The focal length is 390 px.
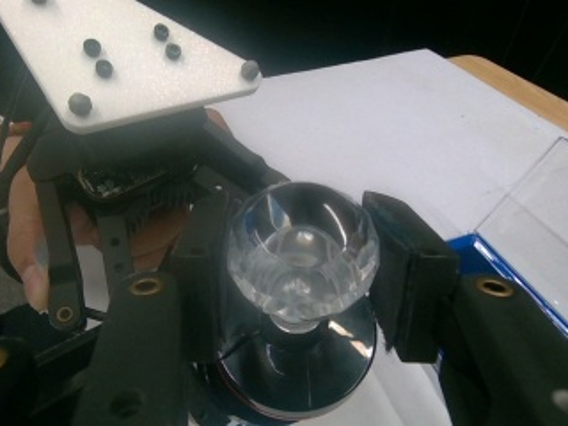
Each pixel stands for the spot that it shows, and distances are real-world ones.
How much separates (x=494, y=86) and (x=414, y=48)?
97.0cm

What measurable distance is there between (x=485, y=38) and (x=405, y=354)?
1.53 metres

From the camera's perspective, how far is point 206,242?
0.08 m

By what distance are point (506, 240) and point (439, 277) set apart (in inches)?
10.78

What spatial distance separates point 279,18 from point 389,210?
3.678 ft

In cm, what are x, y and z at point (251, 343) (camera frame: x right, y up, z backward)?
(-0.8, -3.3, -9.7)

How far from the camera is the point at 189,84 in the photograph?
11.3 cm

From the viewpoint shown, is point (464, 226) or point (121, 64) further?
point (464, 226)

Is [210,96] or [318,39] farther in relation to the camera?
[318,39]

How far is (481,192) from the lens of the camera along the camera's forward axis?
349 mm

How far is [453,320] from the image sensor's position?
0.236 feet

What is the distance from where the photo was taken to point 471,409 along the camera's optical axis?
2.55 inches

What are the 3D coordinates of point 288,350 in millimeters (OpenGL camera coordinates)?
(1, -34, -96)

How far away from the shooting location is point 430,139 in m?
0.41

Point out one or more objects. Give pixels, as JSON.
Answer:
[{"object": "clear faceted knob", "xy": [302, 252]}]

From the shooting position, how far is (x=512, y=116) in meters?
0.45

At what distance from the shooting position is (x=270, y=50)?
111.8 cm
